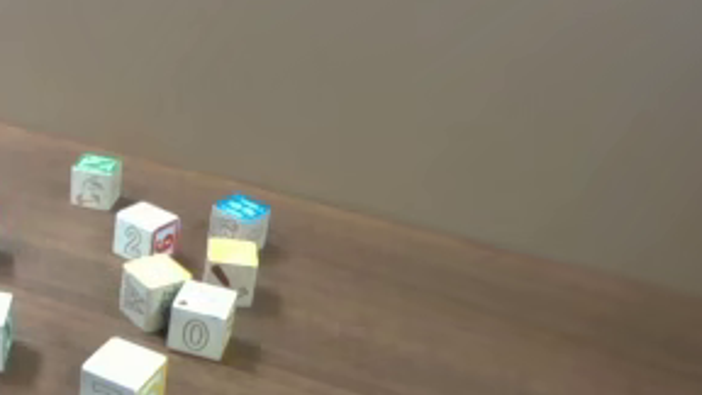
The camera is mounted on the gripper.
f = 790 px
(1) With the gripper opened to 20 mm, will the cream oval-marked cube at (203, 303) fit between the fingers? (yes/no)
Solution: No
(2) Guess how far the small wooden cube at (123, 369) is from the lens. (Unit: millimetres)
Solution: The camera is 363 mm from the small wooden cube at (123, 369).
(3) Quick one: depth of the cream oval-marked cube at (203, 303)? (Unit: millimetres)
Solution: Looks like 423 mm.
